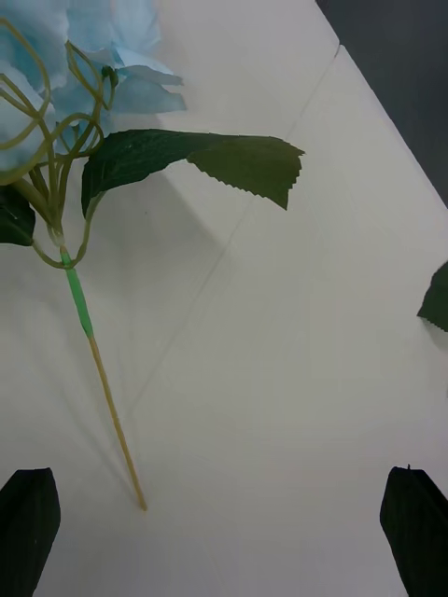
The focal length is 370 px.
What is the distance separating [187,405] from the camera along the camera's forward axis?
0.773ft

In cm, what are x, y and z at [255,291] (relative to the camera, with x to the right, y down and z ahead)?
(2.3, -0.5, 25.4)

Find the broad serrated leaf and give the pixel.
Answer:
(201,159)

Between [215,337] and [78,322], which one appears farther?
[215,337]

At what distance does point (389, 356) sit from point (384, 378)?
0.021 meters

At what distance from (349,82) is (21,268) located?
0.267 meters

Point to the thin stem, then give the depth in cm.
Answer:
(111,408), 21.0 cm

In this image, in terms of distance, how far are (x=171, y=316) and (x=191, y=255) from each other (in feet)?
0.130

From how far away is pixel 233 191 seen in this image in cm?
23.6

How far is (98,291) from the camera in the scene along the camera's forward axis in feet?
0.651

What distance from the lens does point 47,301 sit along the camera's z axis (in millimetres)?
186

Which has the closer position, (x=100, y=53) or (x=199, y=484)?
(x=100, y=53)

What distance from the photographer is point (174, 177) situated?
21.3 cm

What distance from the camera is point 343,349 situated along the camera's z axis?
12.19 inches

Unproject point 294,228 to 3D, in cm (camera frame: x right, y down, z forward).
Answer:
(5.2, -5.1, 26.5)

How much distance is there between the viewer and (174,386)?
229mm

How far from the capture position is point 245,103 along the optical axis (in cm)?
23.3

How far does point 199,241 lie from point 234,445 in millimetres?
146

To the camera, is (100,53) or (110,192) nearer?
(100,53)
